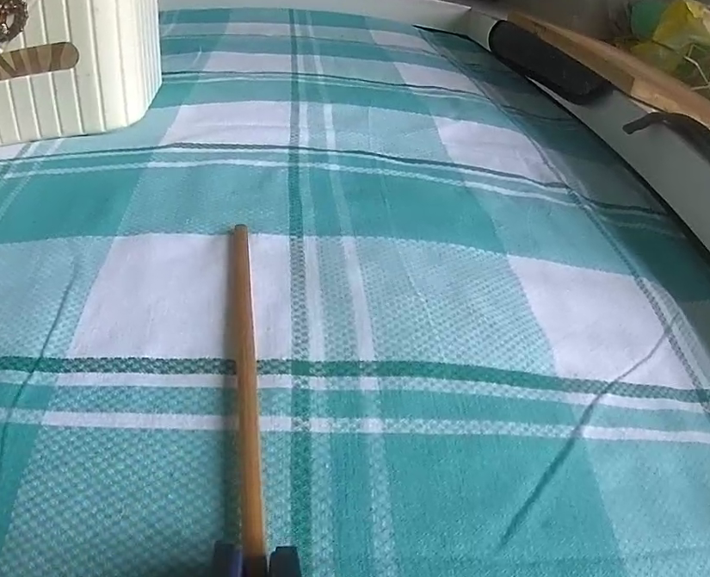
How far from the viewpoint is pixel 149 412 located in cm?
14.7

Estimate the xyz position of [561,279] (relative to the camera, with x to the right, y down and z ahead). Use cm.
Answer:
(10.0, -0.9, 24.4)

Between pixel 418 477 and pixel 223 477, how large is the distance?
2.20 inches

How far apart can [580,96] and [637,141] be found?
0.294 feet

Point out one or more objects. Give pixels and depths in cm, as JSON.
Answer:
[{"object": "cream utensil holder", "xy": [36, 71], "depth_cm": 27.1}]

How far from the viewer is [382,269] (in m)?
0.221

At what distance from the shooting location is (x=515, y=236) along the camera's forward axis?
26.6cm

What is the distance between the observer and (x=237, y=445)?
14.2 centimetres

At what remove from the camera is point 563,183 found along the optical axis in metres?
0.342

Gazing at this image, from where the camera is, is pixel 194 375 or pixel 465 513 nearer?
pixel 465 513

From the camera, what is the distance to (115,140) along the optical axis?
11.84 inches

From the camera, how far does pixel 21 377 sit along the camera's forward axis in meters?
0.149

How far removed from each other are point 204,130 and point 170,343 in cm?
19.4

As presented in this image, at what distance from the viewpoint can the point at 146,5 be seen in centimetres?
31.4

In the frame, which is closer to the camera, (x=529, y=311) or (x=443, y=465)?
(x=443, y=465)

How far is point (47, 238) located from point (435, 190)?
0.199 metres

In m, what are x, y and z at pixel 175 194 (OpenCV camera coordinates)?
(-0.086, -0.050, 0.251)

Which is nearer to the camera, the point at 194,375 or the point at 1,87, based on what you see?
the point at 194,375
